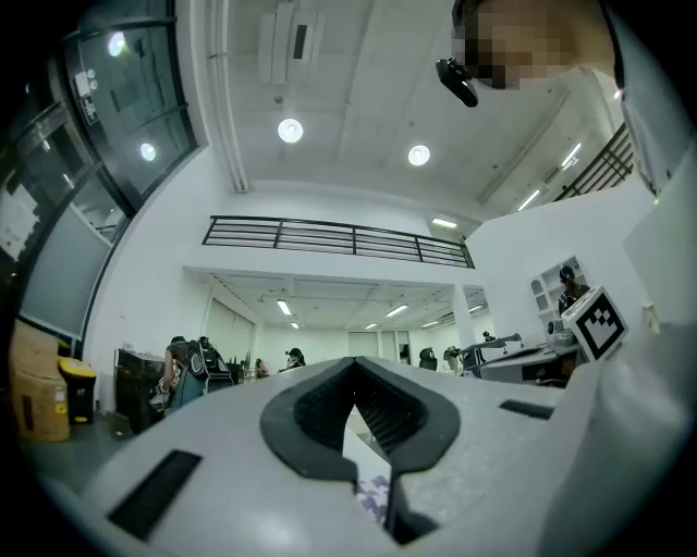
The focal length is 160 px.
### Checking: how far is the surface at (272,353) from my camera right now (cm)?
595.6 cm.

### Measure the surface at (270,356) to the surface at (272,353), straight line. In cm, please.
15.9 cm.

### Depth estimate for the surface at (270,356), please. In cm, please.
587.9 cm.

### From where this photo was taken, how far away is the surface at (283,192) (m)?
3.920 m.

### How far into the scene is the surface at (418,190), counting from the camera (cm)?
463.6 cm.

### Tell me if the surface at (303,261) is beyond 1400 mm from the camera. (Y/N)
Y.

